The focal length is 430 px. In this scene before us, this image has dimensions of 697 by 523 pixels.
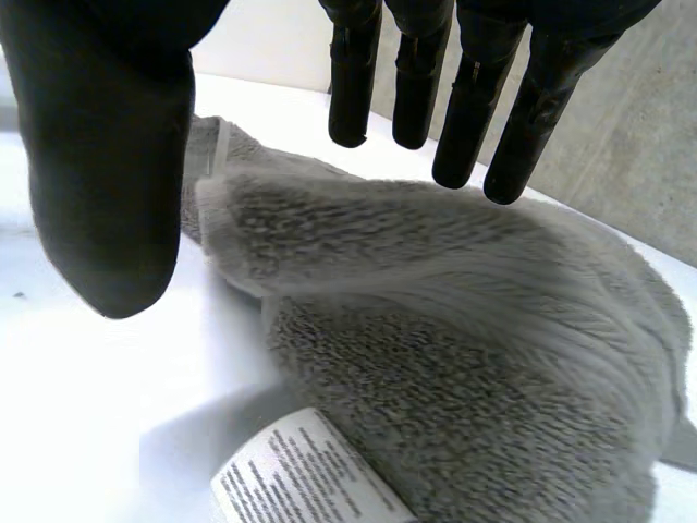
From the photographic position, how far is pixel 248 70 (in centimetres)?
81.0

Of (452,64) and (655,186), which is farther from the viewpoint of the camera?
(452,64)

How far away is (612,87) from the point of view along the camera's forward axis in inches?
23.19

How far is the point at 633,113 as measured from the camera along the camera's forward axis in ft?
1.89

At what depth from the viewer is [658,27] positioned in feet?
1.79

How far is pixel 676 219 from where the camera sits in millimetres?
559

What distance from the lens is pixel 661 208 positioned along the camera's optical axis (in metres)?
0.57

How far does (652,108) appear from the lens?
0.56m

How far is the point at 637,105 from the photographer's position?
0.57 meters

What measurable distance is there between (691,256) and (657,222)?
58 millimetres

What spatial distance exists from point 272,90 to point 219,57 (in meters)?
0.11

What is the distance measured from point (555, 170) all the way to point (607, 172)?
0.07 meters

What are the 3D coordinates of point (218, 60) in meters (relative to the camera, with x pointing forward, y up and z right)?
(0.762, 0.353, -0.226)

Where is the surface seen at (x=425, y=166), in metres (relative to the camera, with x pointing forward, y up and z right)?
(0.615, 0.131, 0.115)

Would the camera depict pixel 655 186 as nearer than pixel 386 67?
Yes

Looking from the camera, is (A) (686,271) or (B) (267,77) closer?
(A) (686,271)

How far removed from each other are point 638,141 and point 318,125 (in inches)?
17.67
